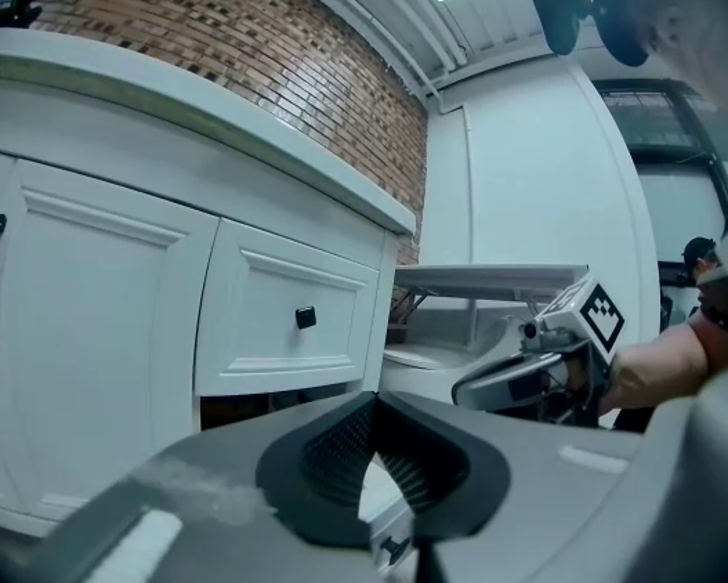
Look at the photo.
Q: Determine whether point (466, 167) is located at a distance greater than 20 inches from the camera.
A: Yes.
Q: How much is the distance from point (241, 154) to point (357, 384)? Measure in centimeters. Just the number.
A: 43.7
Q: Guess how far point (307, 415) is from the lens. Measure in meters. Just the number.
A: 0.082
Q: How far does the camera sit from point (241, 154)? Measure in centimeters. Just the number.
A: 22.0
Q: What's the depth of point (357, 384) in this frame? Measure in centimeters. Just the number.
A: 40.2
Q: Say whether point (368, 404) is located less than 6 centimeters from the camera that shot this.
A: No.
